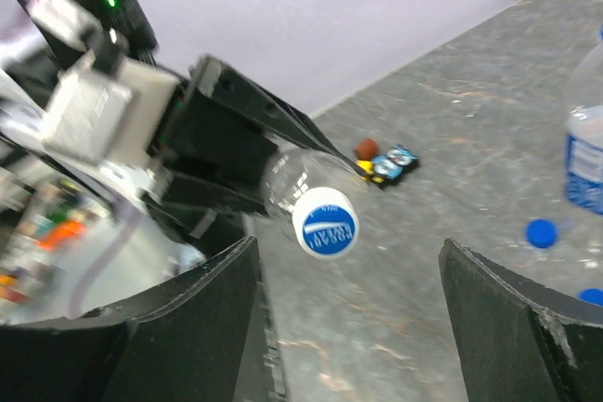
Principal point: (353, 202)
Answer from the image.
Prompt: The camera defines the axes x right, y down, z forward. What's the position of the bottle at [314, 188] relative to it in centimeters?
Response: -1.9, -0.6, 17.6

